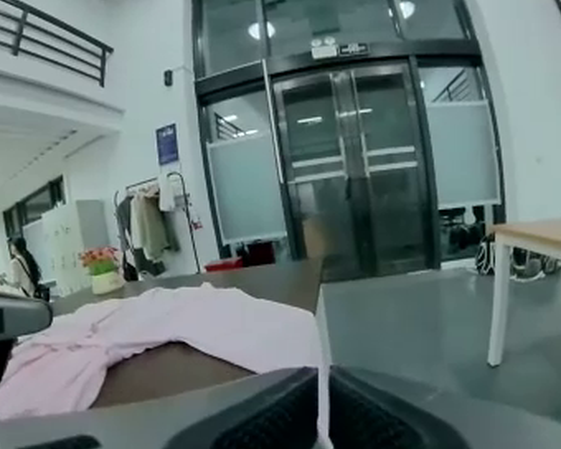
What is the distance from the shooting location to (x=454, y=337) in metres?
1.27

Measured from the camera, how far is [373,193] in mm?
2635

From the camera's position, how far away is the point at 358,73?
99.94 inches

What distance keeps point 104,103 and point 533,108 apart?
4993 millimetres

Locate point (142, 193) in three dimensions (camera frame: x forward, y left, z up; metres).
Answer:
(2.554, 1.471, 0.339)

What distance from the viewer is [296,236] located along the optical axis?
2869 mm

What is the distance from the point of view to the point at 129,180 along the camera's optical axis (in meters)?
3.04

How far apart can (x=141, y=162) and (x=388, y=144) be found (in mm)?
2957

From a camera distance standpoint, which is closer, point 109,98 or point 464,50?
point 464,50

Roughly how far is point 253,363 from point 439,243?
2.85 metres

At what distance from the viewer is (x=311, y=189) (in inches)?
110.49

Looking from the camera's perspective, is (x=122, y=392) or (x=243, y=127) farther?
(x=243, y=127)

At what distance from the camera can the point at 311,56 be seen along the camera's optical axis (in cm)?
258.7

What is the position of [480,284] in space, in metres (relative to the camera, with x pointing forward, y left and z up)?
(1.869, -1.906, -0.552)

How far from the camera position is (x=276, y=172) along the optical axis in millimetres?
2923

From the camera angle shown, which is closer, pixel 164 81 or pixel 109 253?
pixel 109 253

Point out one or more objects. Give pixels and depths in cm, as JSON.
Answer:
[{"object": "robe", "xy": [174, 327], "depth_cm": 42.8}]

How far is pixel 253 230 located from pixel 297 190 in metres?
0.74
